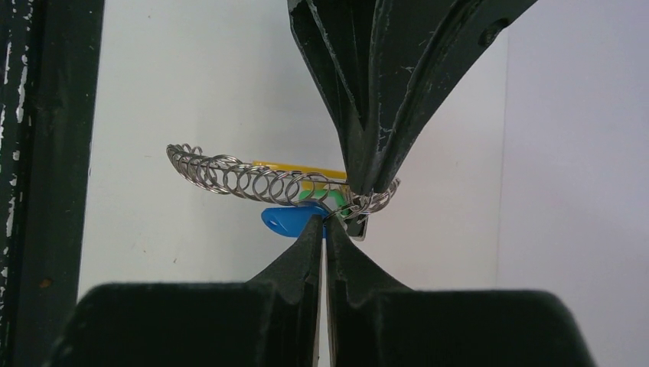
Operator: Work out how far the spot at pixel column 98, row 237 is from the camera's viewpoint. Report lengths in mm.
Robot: 259 millimeters.
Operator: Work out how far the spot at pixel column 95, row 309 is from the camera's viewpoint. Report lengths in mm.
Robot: 32 millimeters.
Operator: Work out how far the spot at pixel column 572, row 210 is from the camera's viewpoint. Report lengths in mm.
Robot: 584 millimeters.
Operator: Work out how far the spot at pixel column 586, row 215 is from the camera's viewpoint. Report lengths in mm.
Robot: 568 millimeters.
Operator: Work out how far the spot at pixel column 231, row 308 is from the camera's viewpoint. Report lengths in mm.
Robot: 32 millimeters.
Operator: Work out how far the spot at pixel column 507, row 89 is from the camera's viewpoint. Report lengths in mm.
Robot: 688 millimeters.
